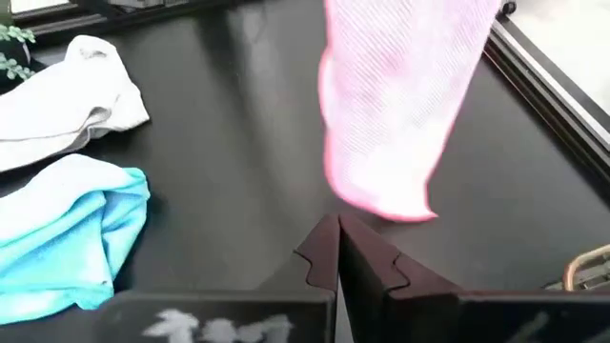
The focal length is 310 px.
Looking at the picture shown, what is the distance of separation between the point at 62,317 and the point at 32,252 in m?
0.07

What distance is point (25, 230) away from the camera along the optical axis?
272 mm

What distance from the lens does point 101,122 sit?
35.1 centimetres

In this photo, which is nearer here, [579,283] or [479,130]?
[579,283]

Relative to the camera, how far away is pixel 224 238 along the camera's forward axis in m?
0.31

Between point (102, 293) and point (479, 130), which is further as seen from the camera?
point (479, 130)

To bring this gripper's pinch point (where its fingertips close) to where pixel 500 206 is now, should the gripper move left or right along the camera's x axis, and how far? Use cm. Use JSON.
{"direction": "right", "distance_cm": 19.3}

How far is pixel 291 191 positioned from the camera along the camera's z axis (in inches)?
13.28

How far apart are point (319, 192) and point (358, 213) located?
0.155 ft

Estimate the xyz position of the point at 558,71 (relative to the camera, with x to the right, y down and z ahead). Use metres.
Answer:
(1.263, -0.508, 1.526)

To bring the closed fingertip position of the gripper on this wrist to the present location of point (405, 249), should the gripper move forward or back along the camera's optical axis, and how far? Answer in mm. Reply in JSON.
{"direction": "forward", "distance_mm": 192}

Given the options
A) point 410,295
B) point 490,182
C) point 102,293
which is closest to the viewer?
point 410,295

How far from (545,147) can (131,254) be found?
470 mm

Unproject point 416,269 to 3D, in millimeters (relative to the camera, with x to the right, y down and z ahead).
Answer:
(23, 20, 65)

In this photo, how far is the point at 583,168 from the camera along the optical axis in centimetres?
33.6

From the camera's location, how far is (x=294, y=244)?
12.13 inches

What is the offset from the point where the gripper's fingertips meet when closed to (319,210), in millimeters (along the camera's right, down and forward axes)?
(4, 20, 216)

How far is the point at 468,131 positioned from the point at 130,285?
1.327 ft

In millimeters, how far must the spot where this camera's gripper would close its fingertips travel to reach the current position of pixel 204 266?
233

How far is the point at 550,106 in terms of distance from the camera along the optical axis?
0.35 metres

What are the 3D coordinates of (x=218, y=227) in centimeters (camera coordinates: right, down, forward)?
(-9.1, 5.6, 32.0)

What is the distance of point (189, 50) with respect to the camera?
45.4 centimetres

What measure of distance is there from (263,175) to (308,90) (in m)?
0.14

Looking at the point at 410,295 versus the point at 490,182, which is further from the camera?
the point at 490,182

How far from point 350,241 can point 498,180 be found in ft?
1.05

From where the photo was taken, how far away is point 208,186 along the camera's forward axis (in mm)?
344

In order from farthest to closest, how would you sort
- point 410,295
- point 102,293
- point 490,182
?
1. point 490,182
2. point 102,293
3. point 410,295
